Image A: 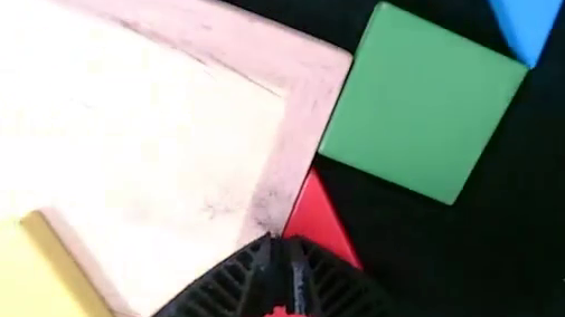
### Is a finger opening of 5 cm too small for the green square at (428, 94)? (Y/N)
N

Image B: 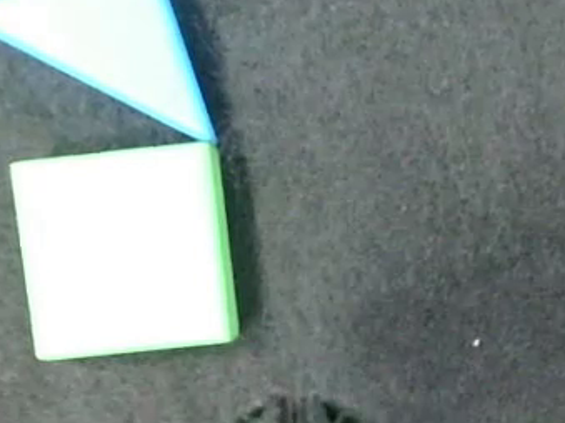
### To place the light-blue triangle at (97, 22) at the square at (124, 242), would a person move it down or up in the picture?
Down

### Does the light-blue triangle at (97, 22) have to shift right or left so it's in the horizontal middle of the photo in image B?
Right

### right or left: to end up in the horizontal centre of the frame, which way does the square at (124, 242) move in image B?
Right

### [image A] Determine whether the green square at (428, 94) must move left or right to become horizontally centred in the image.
Left

